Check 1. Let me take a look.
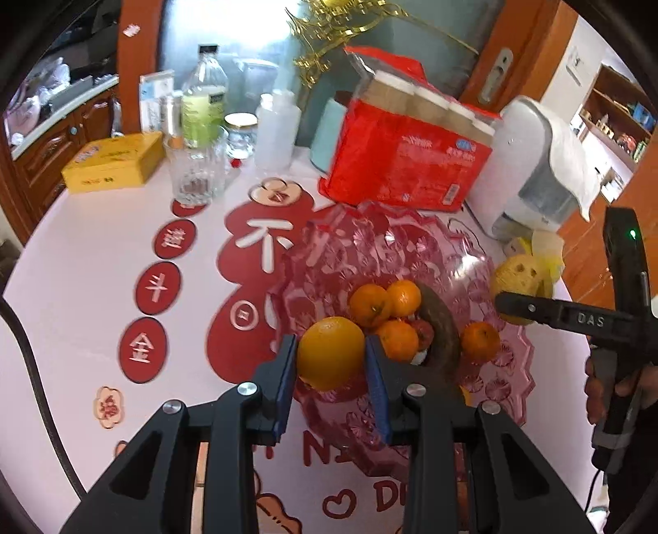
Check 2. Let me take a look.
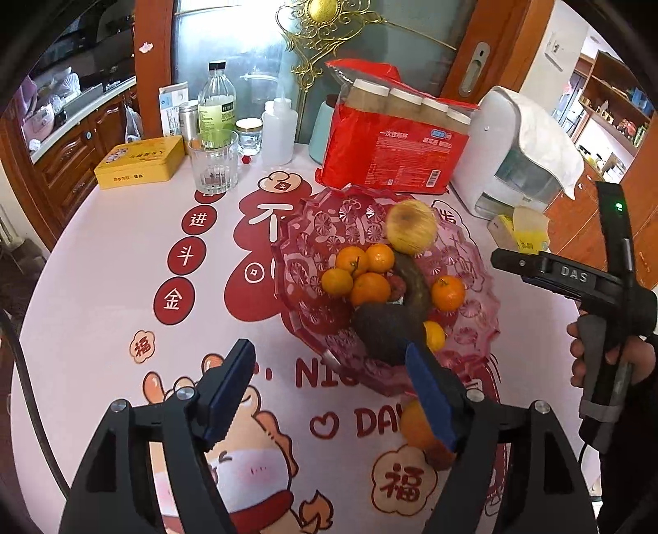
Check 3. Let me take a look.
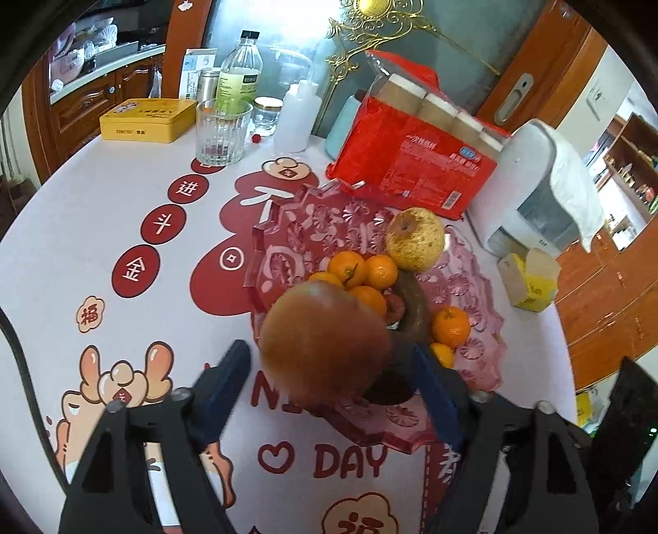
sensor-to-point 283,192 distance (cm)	33.3
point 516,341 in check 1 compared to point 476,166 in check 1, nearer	point 516,341 in check 1
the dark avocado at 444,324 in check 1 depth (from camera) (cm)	23.9
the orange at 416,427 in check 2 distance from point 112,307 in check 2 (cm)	37.0
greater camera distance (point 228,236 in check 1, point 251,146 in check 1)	point 251,146 in check 1
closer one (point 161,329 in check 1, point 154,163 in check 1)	point 161,329 in check 1
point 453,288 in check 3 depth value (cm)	28.7
